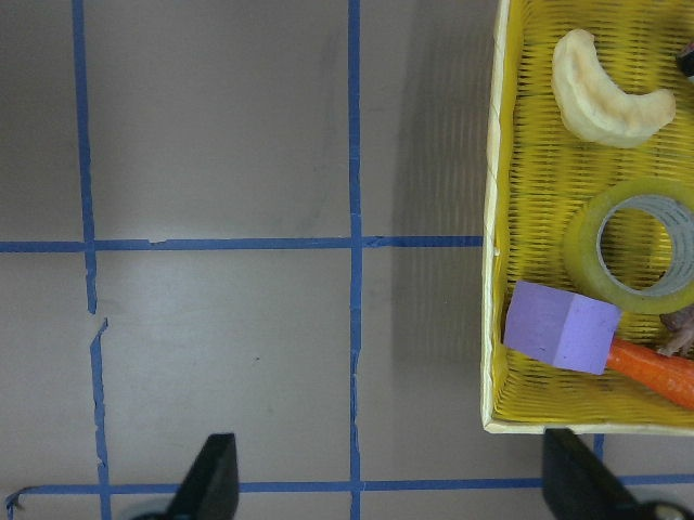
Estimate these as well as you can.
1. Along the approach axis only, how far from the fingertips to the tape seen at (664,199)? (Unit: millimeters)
259 millimetres in the pointing direction.
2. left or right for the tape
Should be right.
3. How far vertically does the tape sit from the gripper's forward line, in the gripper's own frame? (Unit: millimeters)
Move 82 millimetres up.
